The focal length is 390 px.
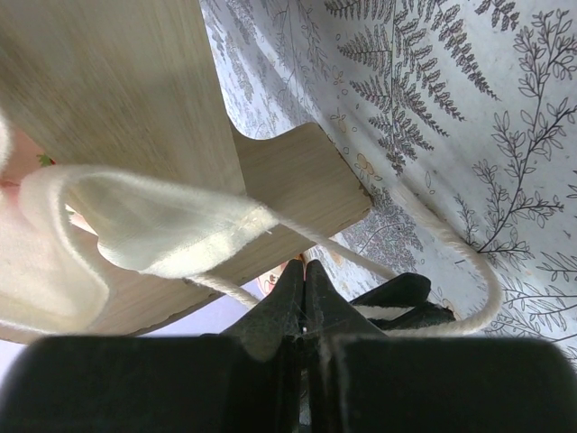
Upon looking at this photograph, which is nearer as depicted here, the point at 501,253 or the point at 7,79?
the point at 7,79

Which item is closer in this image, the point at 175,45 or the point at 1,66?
the point at 1,66

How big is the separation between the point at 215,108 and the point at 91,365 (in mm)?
105

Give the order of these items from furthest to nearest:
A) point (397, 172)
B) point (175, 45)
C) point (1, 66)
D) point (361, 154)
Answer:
point (361, 154), point (397, 172), point (175, 45), point (1, 66)

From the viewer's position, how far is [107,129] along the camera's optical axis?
108 mm

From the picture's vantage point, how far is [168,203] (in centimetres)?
11.9

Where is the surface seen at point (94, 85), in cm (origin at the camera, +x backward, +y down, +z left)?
(-9.5, -3.1, 4.6)

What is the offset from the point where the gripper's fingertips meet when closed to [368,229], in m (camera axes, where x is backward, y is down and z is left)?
(-0.126, -0.011, -0.050)

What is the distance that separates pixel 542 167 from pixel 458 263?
0.080 m

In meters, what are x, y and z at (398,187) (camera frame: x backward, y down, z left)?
(-0.203, -0.015, -0.058)

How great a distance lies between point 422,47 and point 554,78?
5.1 cm

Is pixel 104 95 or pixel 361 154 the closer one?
pixel 104 95

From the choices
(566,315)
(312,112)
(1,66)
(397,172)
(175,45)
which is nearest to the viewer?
(1,66)

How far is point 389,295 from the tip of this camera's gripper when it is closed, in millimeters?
46

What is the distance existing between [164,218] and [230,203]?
0.021 m

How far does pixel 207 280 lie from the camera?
19.6 cm

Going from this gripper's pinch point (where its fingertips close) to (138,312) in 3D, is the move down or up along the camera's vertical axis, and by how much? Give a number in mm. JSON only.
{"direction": "down", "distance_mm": 33}

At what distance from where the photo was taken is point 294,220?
0.239 meters

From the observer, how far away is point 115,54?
9.2cm

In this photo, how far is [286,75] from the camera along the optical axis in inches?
10.90

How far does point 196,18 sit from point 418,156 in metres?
0.112

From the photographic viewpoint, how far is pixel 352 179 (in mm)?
248

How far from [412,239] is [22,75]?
189mm

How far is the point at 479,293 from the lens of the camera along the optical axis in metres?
0.180

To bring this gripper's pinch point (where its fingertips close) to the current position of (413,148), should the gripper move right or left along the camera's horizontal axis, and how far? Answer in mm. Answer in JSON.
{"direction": "right", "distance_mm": 49}

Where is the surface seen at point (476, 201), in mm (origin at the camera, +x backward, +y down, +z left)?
(-150, -6, -74)

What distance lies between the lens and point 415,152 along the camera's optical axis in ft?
0.568
